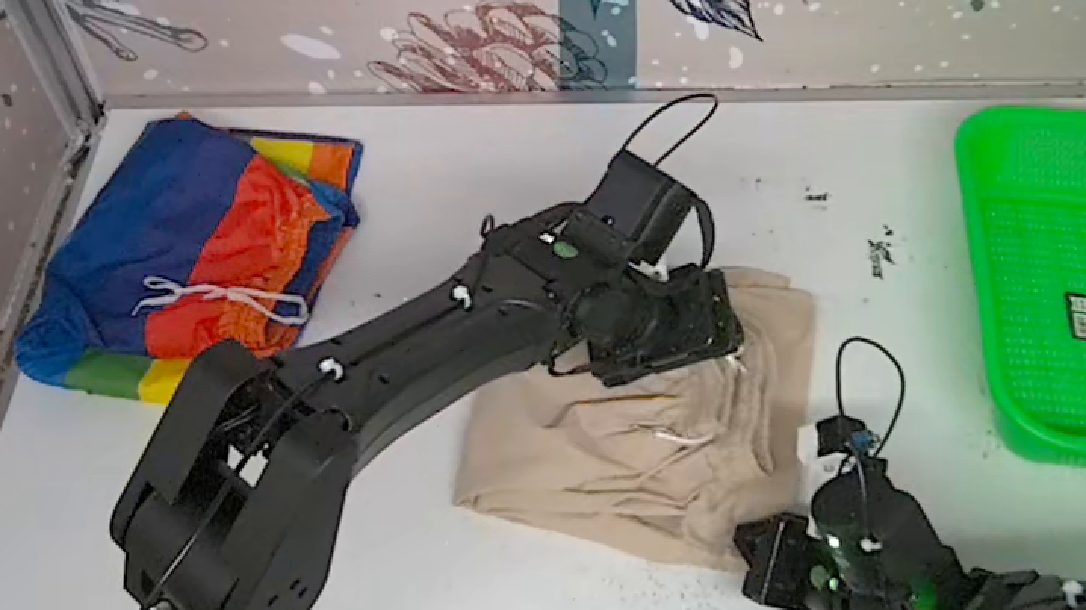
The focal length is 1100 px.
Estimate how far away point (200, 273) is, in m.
1.063
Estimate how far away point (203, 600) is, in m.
0.496
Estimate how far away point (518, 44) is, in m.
1.254
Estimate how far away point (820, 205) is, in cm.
115.5
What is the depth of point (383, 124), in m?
1.274
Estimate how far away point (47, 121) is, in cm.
124.5
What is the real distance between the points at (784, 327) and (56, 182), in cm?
81.6
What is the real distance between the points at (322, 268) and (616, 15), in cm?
42.2
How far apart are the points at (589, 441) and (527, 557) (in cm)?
10.8
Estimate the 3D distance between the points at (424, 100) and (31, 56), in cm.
42.9
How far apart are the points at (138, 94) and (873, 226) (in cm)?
84.2
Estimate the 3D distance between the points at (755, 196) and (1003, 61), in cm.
36.0
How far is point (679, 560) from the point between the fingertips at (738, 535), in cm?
5.7
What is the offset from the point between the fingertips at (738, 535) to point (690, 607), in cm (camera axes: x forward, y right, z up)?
-3.3, -4.4, -4.7
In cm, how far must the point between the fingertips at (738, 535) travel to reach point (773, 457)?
7.4
